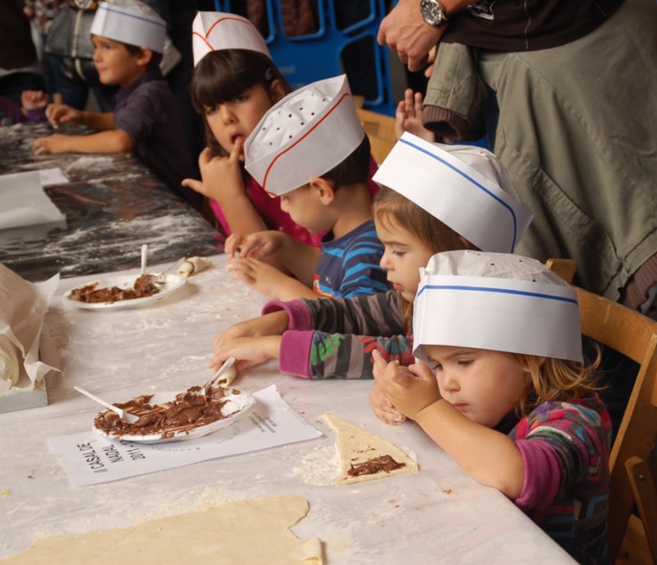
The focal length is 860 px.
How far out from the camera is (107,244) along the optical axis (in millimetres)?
2396

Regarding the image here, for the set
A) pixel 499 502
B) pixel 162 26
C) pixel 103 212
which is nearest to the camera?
pixel 499 502

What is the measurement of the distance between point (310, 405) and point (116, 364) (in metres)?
0.42

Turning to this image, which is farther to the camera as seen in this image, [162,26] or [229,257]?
[162,26]

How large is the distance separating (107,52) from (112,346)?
282 centimetres

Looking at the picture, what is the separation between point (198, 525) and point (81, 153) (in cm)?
306

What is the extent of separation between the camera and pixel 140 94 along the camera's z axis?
399 centimetres

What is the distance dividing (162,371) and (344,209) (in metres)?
0.75

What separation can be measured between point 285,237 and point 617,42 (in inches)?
39.0

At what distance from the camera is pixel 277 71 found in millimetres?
2779

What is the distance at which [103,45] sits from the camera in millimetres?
4109

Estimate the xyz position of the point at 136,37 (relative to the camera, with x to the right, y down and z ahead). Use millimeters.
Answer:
(-893, -1142, 4027)

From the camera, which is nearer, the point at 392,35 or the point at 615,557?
the point at 615,557

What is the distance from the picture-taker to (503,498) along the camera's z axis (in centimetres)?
104

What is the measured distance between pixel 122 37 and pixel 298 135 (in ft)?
7.66

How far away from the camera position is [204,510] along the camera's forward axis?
105cm

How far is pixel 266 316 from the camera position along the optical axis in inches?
64.4

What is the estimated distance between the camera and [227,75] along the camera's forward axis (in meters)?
2.63

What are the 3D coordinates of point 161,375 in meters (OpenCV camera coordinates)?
(-0.29, 0.16, 1.50)

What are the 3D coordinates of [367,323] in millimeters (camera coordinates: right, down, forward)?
(77, 81, 1713)

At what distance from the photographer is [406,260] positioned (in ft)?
5.25

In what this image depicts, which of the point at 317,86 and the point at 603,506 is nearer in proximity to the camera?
the point at 603,506

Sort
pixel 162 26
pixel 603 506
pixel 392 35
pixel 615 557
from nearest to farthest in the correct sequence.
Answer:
pixel 603 506 → pixel 615 557 → pixel 392 35 → pixel 162 26
